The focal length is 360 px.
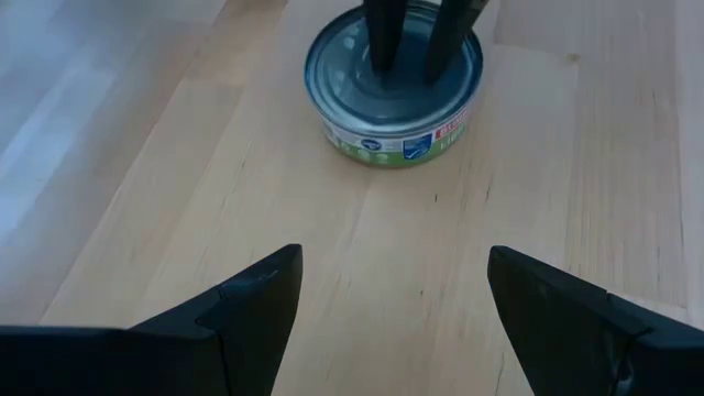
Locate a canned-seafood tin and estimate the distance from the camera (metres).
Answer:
[394, 90], 0.161 metres

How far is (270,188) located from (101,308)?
3.94 inches

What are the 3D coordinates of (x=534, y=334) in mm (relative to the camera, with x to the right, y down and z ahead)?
(39, 29, 77)

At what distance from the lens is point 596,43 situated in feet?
0.654

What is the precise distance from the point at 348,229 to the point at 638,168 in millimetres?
141

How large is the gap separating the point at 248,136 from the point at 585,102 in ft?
0.602

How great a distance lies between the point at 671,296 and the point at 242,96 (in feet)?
0.768

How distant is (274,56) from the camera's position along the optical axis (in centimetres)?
22.5

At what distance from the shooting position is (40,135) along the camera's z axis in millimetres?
222

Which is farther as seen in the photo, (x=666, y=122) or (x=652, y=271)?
(x=666, y=122)

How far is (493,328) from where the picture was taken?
14.8cm

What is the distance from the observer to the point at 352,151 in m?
0.176

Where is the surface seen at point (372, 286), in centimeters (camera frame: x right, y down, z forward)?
(0.8, 3.9, 16.1)

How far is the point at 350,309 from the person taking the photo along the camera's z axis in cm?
15.9

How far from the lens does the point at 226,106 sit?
0.701 ft

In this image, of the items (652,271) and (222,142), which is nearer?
(652,271)

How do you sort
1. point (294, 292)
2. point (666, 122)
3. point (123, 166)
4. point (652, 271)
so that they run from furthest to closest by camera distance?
point (123, 166) → point (666, 122) → point (652, 271) → point (294, 292)

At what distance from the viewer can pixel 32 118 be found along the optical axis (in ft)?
0.753
